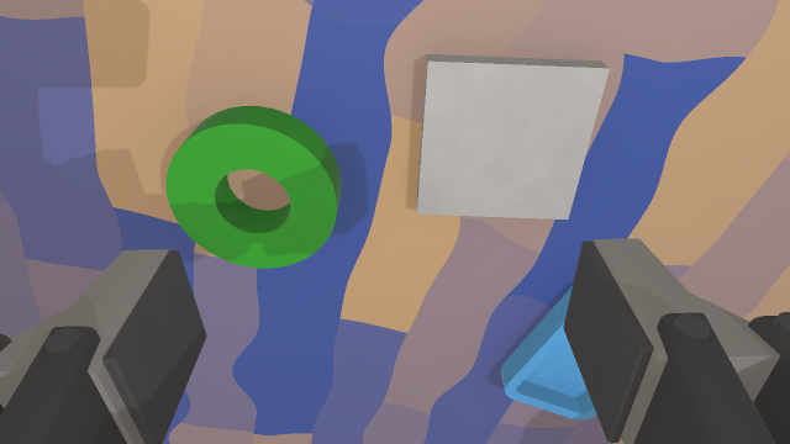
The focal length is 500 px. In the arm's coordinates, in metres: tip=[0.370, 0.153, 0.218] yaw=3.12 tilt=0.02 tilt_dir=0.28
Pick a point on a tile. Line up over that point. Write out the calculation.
Tile: pixel (505, 135)
Going straight down, the gripper lands at: (391, 91)
Gap right in the image ≈ 0.046 m
Gap up in the image ≈ -0.016 m
Image right, in the arm's axes = (cos(yaw), sin(yaw)) = (cos(3.12), sin(3.12)) = (-1.000, 0.022)
Image up, in the arm's axes = (-sin(yaw), cos(yaw)) = (-0.022, -1.000)
Move = gap right · image right + gap up · image up = 0.046 · (-1.000, 0.022) + (-0.016) · (-0.022, -1.000) = (-0.046, 0.017) m
Target = tip + move = (0.370, 0.153) + (-0.046, 0.017) = (0.324, 0.170) m
Distance to move = √((-0.046)² + 0.017²) = 0.049 m
Lined up before moving (within 0.02 m)? 0.049 ≥ 0.02, so no
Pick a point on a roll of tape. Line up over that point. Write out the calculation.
Roll of tape: pixel (269, 153)
Going straight down, the gripper lands at: (391, 91)
Gap right in the image ≈ -0.049 m
Gap up in the image ≈ -0.018 m
Image right, in the arm's axes = (cos(yaw), sin(yaw)) = (cos(3.12), sin(3.12)) = (-1.000, 0.022)
Image up, in the arm's axes = (-sin(yaw), cos(yaw)) = (-0.022, -1.000)
Move = gap right · image right + gap up · image up = -0.049 · (-1.000, 0.022) + (-0.018) · (-0.022, -1.000) = (0.049, 0.017) m
Target = tip + move = (0.370, 0.153) + (0.049, 0.017) = (0.419, 0.170) m
Distance to move = √(0.049² + 0.017²) = 0.052 m
Lined up before moving (within 0.02 m)? 0.052 ≥ 0.02, so no
